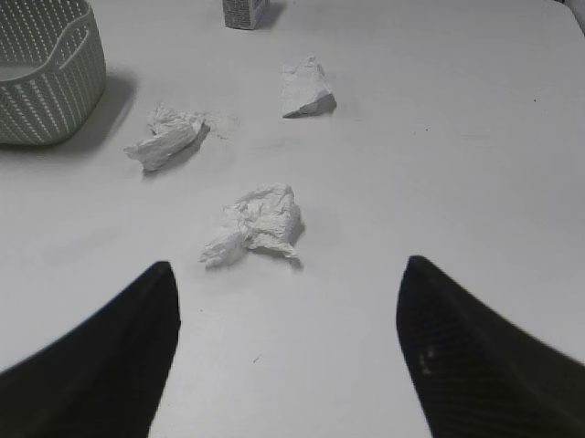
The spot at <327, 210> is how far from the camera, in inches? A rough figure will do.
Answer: The depth is 16 in.
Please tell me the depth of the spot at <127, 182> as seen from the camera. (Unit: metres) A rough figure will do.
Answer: Roughly 0.44 m.
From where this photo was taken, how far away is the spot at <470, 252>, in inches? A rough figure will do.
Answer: Estimated at 14 in.
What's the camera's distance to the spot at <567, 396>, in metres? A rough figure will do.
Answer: The depth is 0.06 m.
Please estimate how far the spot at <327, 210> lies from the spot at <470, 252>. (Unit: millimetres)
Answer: Just about 123 mm.
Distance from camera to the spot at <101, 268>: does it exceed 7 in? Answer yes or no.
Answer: Yes
